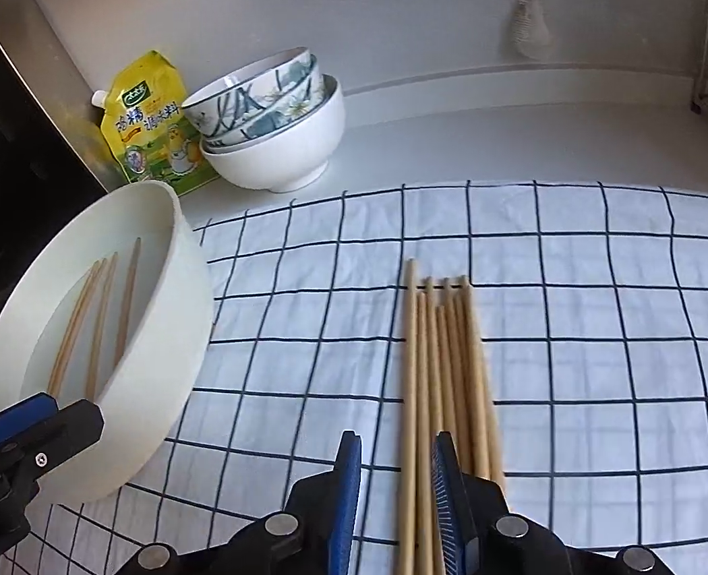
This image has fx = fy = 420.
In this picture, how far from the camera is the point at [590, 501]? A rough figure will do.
16cm
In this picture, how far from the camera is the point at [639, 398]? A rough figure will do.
18cm
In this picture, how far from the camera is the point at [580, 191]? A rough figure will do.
24cm
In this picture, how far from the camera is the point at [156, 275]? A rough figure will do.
33cm
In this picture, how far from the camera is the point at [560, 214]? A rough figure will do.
25cm
